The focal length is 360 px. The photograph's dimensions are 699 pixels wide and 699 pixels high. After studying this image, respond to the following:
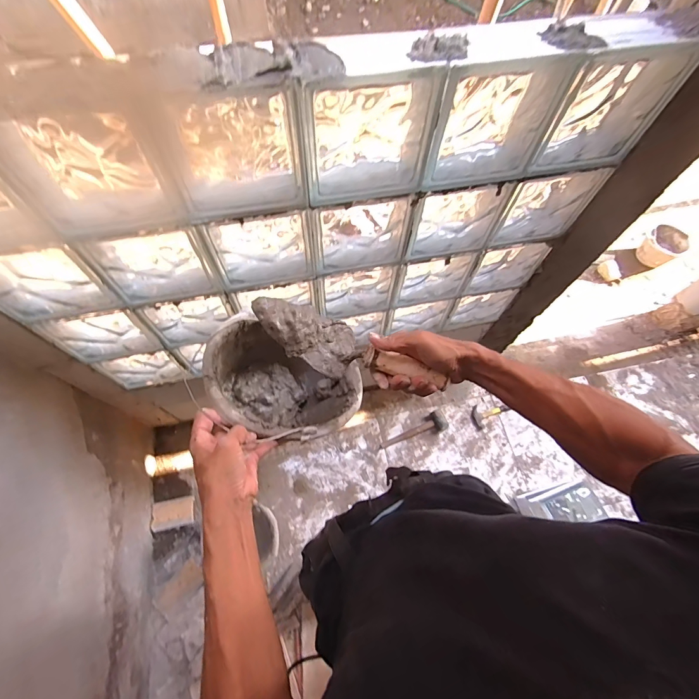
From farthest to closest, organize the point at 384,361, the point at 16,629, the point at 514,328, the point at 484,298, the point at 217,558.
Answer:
the point at 514,328 → the point at 484,298 → the point at 16,629 → the point at 384,361 → the point at 217,558

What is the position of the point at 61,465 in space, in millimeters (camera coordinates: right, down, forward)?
(-699, 281, 877)

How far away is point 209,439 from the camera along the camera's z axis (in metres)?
0.443

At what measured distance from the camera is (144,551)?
3.925 feet

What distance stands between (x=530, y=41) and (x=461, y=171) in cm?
17.7

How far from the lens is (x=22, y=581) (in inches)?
28.20

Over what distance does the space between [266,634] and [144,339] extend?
695 millimetres

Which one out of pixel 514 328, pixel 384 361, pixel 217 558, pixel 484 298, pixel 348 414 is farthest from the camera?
pixel 514 328

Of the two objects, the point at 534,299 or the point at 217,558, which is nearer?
the point at 217,558

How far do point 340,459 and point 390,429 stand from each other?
23.3cm

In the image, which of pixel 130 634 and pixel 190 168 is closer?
pixel 190 168

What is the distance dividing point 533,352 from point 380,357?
149.8cm

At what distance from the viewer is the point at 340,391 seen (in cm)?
62.2

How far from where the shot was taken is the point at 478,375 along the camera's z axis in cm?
44.3

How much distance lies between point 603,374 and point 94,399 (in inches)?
76.71

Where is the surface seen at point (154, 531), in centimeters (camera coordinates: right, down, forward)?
(-68.7, 64.2, 127.4)

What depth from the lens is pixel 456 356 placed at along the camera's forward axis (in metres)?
0.426

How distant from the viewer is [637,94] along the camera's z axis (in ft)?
1.817

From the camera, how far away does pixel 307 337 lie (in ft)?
1.490

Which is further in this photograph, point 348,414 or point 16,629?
point 16,629

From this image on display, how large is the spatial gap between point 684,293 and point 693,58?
1515mm

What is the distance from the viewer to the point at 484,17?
131.8cm

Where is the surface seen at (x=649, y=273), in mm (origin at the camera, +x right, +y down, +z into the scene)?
(1659, -419, 1998)
